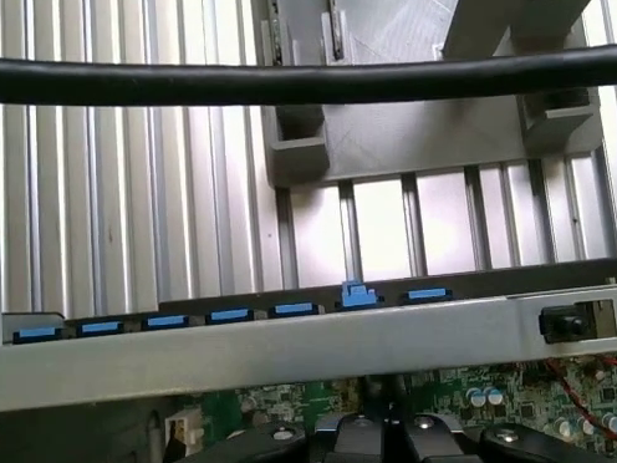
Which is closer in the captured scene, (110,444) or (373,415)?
(373,415)

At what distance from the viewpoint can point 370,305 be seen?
0.149m

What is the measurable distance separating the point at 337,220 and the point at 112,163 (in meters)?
0.149

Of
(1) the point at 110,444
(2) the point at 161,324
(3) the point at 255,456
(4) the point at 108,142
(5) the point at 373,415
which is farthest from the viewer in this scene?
(4) the point at 108,142

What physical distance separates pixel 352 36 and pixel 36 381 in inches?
10.47

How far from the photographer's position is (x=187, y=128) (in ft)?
1.058

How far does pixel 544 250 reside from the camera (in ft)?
0.946

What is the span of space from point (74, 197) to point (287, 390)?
18.3 centimetres

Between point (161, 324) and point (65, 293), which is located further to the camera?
point (65, 293)

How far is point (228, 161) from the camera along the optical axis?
31.6cm

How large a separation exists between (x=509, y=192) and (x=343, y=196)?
4.04 inches

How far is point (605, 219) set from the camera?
0.288 m

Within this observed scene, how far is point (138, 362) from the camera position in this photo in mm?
128

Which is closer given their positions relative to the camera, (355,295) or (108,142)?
(355,295)

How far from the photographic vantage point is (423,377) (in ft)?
0.868

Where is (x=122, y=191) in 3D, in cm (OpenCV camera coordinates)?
(-11.7, -2.5, 32.0)

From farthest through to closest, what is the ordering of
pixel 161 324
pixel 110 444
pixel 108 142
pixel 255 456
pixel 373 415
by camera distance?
pixel 108 142, pixel 110 444, pixel 161 324, pixel 373 415, pixel 255 456

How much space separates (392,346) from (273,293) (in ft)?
0.559

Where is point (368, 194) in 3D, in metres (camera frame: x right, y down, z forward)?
(0.038, -0.023, 0.304)

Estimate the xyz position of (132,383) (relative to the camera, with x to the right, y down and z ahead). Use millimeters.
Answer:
(-45, 39, 127)

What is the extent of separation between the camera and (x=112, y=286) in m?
0.308

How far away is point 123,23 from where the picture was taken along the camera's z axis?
0.339 metres

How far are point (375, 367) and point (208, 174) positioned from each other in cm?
22.2
